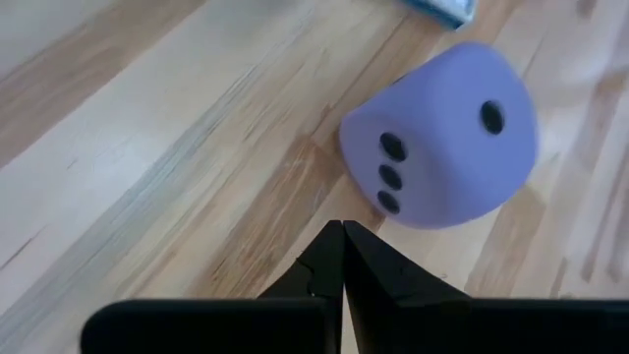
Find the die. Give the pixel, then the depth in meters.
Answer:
(443,138), 0.136 meters

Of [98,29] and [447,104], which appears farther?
[98,29]

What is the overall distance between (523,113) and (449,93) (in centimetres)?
5.3

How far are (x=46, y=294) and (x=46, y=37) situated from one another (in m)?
0.12

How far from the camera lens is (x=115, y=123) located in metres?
0.16

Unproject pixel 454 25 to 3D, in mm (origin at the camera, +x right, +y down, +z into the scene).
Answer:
(113, -127, 259)

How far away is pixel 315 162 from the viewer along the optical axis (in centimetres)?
20.2

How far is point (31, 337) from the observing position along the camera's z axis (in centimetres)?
13.7

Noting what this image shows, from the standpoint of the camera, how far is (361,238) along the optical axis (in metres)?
0.09

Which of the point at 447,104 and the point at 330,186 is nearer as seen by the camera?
the point at 447,104

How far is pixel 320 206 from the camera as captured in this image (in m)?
0.20

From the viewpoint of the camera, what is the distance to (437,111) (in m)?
0.14

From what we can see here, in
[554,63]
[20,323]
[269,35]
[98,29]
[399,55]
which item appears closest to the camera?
[20,323]

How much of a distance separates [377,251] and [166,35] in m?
0.17

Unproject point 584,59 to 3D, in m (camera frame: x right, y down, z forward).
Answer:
(0.295, -0.133, 0.346)

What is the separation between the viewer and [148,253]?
15.9 cm

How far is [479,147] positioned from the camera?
143 mm

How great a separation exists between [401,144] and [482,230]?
150 millimetres
